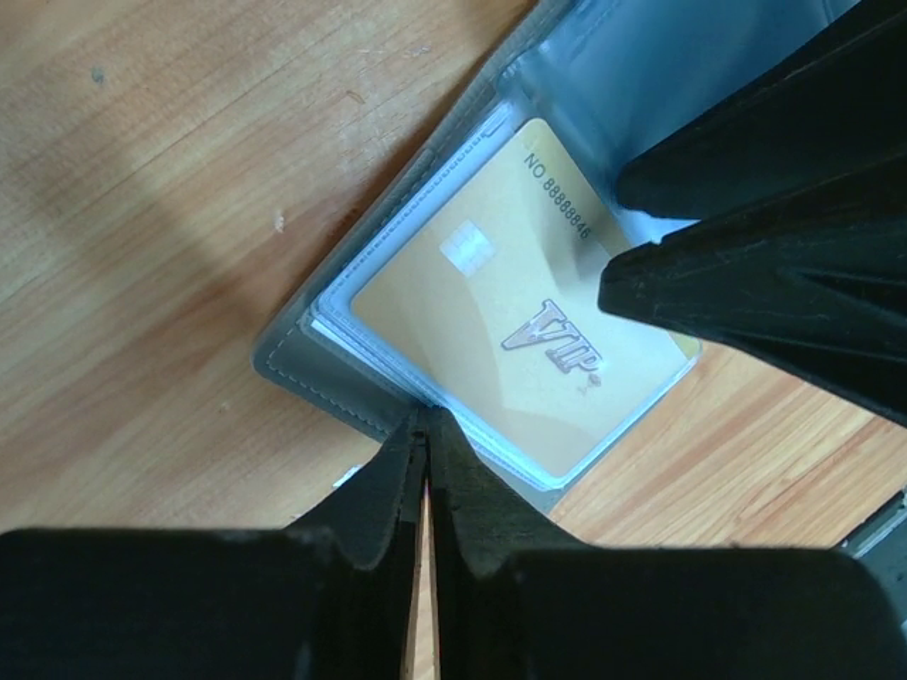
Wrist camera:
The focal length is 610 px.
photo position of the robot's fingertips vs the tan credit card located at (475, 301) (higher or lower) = lower
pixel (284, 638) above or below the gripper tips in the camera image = below
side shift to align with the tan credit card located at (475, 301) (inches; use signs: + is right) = +0.4
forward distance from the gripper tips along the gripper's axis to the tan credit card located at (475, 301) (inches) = 0.5
